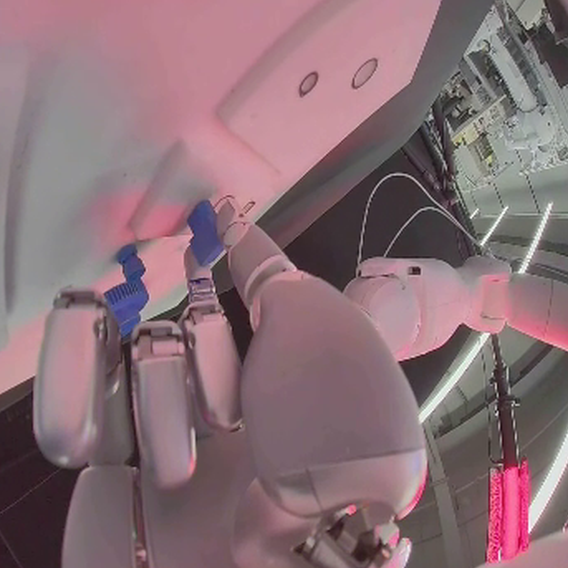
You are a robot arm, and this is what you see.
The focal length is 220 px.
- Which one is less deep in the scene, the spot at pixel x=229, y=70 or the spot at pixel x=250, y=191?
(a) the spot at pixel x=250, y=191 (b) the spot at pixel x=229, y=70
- (b)
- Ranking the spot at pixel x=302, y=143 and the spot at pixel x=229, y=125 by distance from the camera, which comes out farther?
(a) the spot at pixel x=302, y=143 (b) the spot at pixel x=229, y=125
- (a)
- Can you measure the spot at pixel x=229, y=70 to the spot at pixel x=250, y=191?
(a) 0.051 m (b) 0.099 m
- (b)
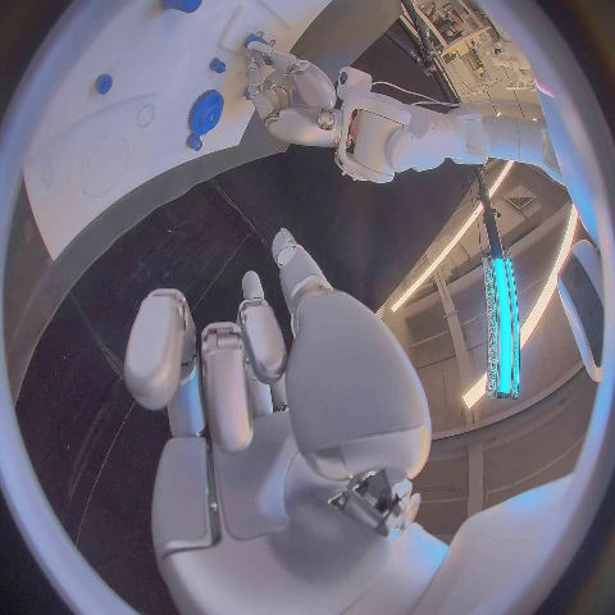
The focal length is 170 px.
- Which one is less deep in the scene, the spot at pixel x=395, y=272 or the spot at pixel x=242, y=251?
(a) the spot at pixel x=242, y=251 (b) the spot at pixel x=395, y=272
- (a)
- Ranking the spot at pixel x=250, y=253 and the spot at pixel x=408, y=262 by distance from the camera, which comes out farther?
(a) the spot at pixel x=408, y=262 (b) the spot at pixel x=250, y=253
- (a)
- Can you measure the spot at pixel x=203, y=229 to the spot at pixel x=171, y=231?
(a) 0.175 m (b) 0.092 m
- (a)
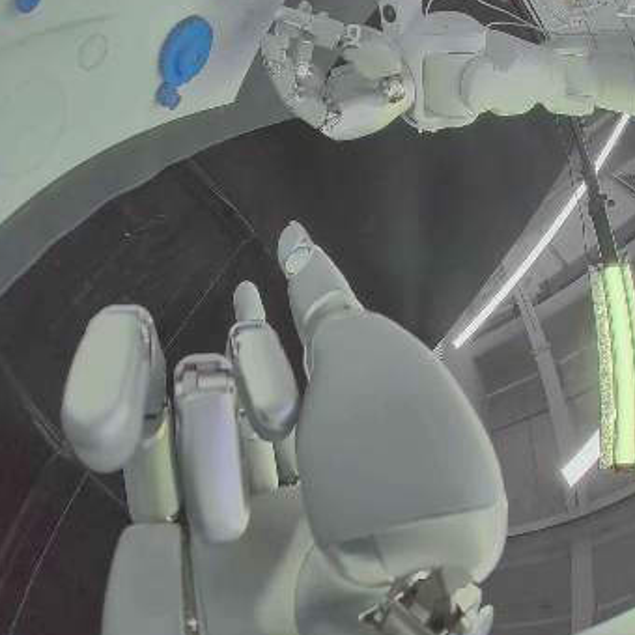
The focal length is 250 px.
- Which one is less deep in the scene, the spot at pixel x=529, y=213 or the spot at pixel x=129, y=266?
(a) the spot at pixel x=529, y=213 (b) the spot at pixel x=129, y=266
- (b)
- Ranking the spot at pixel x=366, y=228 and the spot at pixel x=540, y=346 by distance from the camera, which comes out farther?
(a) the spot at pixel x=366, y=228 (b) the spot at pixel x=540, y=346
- (b)
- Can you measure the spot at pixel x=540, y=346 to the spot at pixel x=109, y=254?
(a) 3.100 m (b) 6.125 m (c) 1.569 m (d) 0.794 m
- (a)
